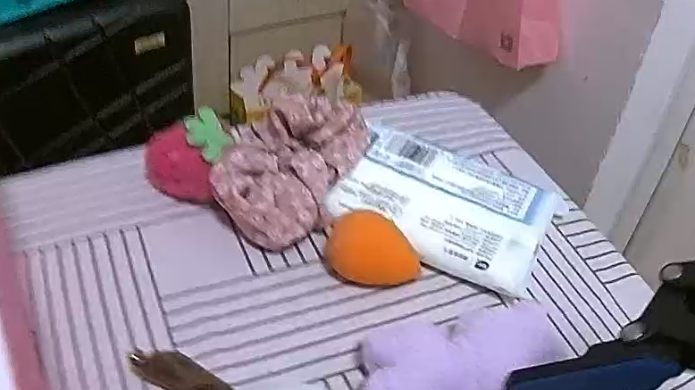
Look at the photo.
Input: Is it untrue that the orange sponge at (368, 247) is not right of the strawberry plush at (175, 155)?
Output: yes
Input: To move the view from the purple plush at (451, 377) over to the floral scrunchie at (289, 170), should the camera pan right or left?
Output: left
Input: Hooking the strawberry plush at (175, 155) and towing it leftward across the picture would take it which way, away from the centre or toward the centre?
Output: away from the centre
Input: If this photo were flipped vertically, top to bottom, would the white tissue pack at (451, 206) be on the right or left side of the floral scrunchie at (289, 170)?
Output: right
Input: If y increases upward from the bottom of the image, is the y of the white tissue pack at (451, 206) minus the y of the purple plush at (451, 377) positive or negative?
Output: positive
